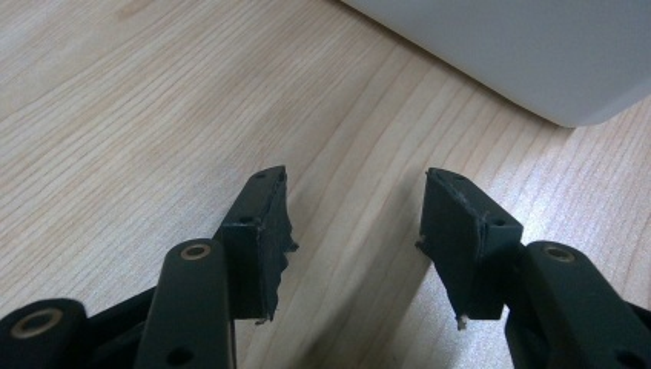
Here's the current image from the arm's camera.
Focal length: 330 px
Question: Determine the distance from the surface at (117, 156) to the surface at (393, 169).
[A] 15.0in
[B] 9.5in
[C] 6.1in
[D] 3.9in
Answer: D

Question: Please tell me the depth of the surface at (559, 166) as seen from the camera.
[A] 4.6in
[B] 2.2in
[C] 1.0in
[D] 0.5in
Answer: A

Question: What's the depth to the surface at (340, 202)?
[A] 9.1in
[B] 4.4in
Answer: B

Question: Depth of the surface at (117, 156) from the viewer?
[A] 10.1in
[B] 4.6in
Answer: B

Question: What depth does the camera see the surface at (393, 169) at?
[A] 4.6in
[B] 7.0in
Answer: A

